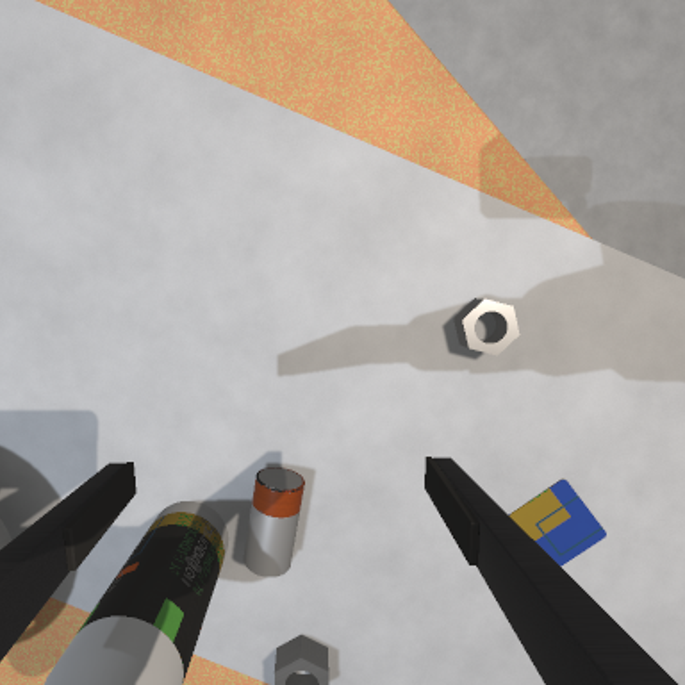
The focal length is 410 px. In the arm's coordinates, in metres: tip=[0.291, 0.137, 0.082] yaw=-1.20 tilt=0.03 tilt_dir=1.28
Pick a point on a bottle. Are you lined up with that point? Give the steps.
Bottle: at (152, 605)
Going straight down, the gripper lands at: (295, 386)
Error right in the picture ≈ -0.068 m
Error up in the picture ≈ -0.086 m
Picture right, in the arm's axes = (cos(yaw), sin(yaw)) = (cos(-1.20), sin(-1.20)) = (0.362, -0.932)
Picture up, in the arm's axes = (-sin(yaw), cos(yaw)) = (0.932, 0.362)
Move = error right * picture right + error up * picture up = -0.068 * (0.362, -0.932) + (-0.086) * (0.932, 0.362) = (-0.105, 0.032) m
Goal = tip + move = (0.291, 0.137) + (-0.105, 0.032) = (0.186, 0.169) m
Length of the move = sqrt((-0.105)^2 + 0.032^2) = 0.110 m
Lined up (within 0.02 m)? 0.110 >= 0.02, so no
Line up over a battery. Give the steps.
Battery: at (273, 521)
Going straight down, the gripper lands at: (295, 386)
Error right in the picture ≈ -0.014 m
Error up in the picture ≈ -0.080 m
Picture right, in the arm's axes = (cos(yaw), sin(yaw)) = (cos(-1.20), sin(-1.20)) = (0.362, -0.932)
Picture up, in the arm's axes = (-sin(yaw), cos(yaw)) = (0.932, 0.362)
Move = error right * picture right + error up * picture up = -0.014 * (0.362, -0.932) + (-0.080) * (0.932, 0.362) = (-0.080, -0.016) m
Goal = tip + move = (0.291, 0.137) + (-0.080, -0.016) = (0.211, 0.121) m
Length of the move = sqrt((-0.080)^2 + (-0.016)^2) = 0.082 m
Already lined up (within 0.02 m)? 0.082 >= 0.02, so no
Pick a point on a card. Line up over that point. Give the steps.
Card: at (559, 523)
Going straight down, the gripper lands at: (295, 386)
Error right in the picture ≈ 0.183 m
Error up in the picture ≈ -0.100 m
Picture right, in the arm's axes = (cos(yaw), sin(yaw)) = (cos(-1.20), sin(-1.20)) = (0.362, -0.932)
Picture up, in the arm's axes = (-sin(yaw), cos(yaw)) = (0.932, 0.362)
Move = error right * picture right + error up * picture up = 0.183 * (0.362, -0.932) + (-0.100) * (0.932, 0.362) = (-0.027, -0.207) m
Goal = tip + move = (0.291, 0.137) + (-0.027, -0.207) = (0.264, -0.070) m
Length of the move = sqrt((-0.027)^2 + (-0.207)^2) = 0.209 m
Already lined up (within 0.02 m)? 0.209 >= 0.02, so no
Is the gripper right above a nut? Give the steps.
Nut: at (500, 330)
Going straight down, the gripper lands at: (295, 386)
Error right in the picture ≈ 0.134 m
Error up in the picture ≈ 0.037 m
Picture right, in the arm's axes = (cos(yaw), sin(yaw)) = (cos(-1.20), sin(-1.20)) = (0.362, -0.932)
Picture up, in the arm's axes = (-sin(yaw), cos(yaw)) = (0.932, 0.362)
Move = error right * picture right + error up * picture up = 0.134 * (0.362, -0.932) + 0.037 * (0.932, 0.362) = (0.083, -0.111) m
Goal = tip + move = (0.291, 0.137) + (0.083, -0.111) = (0.374, 0.026) m
Length of the move = sqrt(0.083^2 + (-0.111)^2) = 0.139 m
Lined up (within 0.02 m)? 0.139 >= 0.02, so no
